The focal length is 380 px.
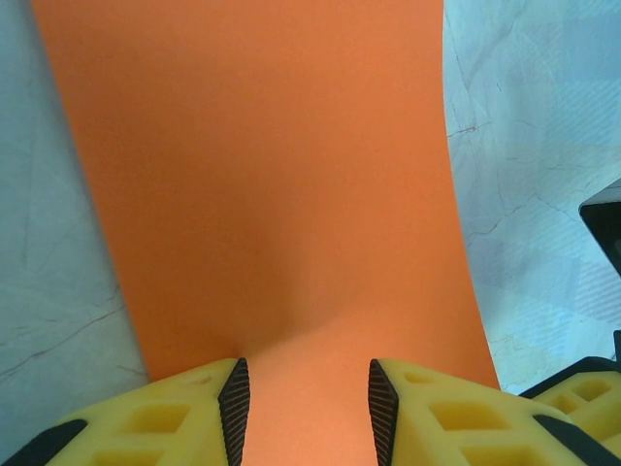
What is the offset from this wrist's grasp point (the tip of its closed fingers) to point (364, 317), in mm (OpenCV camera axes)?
(18, -9, 28)

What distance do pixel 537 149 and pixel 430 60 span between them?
0.350 feet

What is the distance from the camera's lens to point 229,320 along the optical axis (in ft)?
0.290

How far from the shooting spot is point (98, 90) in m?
0.063

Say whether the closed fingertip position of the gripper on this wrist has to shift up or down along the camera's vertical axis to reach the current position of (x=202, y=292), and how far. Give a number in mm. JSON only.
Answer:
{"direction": "up", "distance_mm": 22}

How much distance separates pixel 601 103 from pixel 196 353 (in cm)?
28.8

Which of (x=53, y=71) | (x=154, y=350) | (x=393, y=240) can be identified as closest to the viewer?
(x=53, y=71)

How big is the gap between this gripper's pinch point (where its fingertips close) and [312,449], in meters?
0.039

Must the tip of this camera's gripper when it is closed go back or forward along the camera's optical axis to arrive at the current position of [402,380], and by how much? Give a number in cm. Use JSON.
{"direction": "back", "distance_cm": 1.7}

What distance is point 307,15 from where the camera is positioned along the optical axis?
0.086 metres

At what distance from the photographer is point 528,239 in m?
0.209

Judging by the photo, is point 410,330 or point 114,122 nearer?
point 114,122

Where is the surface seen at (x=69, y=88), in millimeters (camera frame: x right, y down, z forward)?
(-38, -23, 61)

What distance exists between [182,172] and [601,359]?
0.544 ft

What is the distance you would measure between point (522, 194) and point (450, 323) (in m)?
0.080

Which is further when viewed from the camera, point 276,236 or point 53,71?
point 276,236

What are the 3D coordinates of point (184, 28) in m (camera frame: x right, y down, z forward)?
(-0.022, -0.038, 0.070)

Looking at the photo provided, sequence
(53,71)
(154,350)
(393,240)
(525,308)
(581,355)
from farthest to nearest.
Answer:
(581,355) → (525,308) → (393,240) → (154,350) → (53,71)

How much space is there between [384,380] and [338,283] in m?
0.035

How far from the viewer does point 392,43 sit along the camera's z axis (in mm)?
106

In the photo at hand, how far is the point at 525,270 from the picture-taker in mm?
216

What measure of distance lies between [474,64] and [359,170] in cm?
7.0

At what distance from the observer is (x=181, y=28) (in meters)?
0.070

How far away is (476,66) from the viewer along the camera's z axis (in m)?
0.138

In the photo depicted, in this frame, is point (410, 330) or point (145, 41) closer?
point (145, 41)

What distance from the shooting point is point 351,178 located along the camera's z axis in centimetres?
10.6

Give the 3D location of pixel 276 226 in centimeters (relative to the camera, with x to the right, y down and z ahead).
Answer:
(-0.7, -0.2, 9.2)
